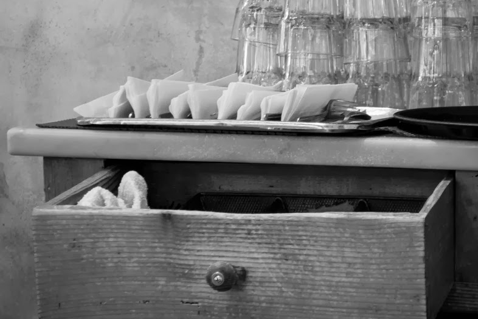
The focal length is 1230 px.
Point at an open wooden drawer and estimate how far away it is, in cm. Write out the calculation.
Position in the image: (249, 252)
Endpoints: (36, 255), (450, 250)
Span in the image = √((450 - 36)² + (255 - 250)²) = 414 px
Real span ≈ 53.6 cm
Distance from the camera = focal length · real span / span in the image = 1230 · 53.6 / 414 = 159.2 cm
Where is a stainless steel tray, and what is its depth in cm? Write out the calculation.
Position in the image: (247, 125)
Endpoints: (76, 120), (387, 120)
Span in the image = 387 - 76 = 311 px
Real span ≈ 44.8 cm
Distance from the camera = focal length · real span / span in the image = 1230 · 44.8 / 311 = 177.2 cm
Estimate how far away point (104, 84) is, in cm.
256.4
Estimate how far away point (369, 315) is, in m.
1.56
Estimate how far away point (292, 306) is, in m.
1.58
